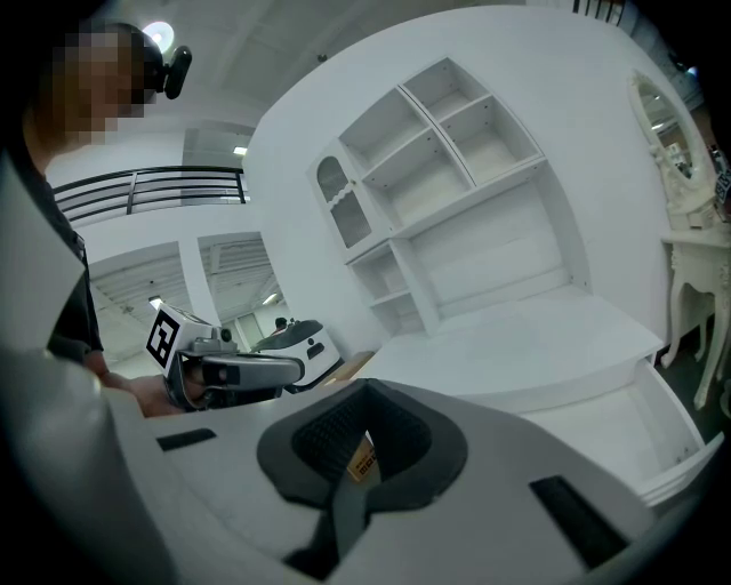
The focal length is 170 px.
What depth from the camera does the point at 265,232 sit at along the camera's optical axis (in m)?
1.60

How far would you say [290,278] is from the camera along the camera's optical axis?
4.995 ft

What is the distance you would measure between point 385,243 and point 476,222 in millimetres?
438

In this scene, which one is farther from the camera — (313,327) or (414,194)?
(313,327)

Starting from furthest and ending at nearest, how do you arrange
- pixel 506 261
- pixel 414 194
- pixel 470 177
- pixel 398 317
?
pixel 398 317
pixel 414 194
pixel 506 261
pixel 470 177

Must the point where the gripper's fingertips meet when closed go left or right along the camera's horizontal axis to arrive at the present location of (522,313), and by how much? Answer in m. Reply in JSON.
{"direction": "right", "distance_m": 0.598}

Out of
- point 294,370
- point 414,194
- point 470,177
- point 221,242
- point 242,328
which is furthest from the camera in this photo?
point 242,328

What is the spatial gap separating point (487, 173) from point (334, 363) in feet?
4.78

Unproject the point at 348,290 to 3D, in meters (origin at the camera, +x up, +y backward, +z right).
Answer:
(-0.003, -1.165, -0.141)

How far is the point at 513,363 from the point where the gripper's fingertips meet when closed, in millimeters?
476

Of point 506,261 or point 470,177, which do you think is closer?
point 470,177

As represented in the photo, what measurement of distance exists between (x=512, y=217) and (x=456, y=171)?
325mm

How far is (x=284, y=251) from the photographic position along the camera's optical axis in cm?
147.6

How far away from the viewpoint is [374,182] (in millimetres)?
757

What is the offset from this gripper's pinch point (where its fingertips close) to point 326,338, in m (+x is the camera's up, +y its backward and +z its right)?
(-0.311, -1.142, -0.320)

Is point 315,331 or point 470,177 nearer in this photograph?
point 470,177

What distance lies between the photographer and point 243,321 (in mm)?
4003

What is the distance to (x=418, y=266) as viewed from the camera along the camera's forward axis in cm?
85.5

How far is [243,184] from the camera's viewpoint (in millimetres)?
1803

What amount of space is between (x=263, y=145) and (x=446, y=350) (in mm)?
2376

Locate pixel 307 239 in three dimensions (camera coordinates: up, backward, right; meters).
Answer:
(0.395, -1.262, -0.478)

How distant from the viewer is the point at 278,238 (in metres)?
1.48

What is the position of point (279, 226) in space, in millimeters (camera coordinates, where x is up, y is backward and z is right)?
(589, -1436, -835)

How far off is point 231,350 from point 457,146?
1.02 metres

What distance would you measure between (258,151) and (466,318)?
8.081 feet

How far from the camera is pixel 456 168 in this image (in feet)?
1.97

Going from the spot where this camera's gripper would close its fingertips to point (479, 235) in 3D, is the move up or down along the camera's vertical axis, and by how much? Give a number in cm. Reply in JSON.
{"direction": "up", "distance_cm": 30.4}
